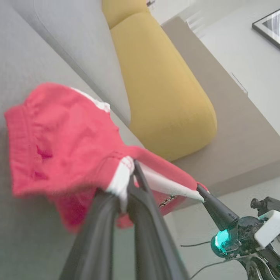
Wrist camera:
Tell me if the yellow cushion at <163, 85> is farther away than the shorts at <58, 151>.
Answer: Yes
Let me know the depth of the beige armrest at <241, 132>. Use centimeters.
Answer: 99.9 cm
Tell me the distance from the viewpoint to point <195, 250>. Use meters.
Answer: 0.898 m
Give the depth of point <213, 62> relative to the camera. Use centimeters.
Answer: 130.9 cm
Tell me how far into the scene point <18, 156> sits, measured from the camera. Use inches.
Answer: 5.5 in
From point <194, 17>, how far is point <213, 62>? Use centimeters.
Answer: 77.6 cm
